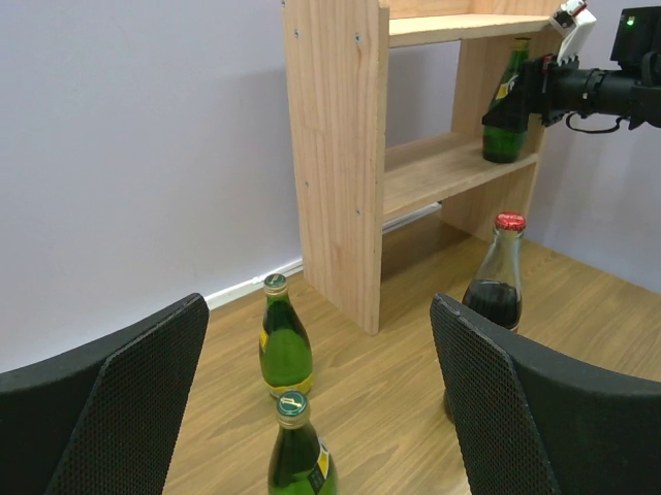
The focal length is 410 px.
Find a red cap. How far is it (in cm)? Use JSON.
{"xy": [508, 221], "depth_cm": 37.0}
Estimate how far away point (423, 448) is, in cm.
48.3
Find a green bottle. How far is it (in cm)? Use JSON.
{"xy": [285, 353], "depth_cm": 50.0}
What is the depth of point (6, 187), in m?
0.498
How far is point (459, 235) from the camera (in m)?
0.904
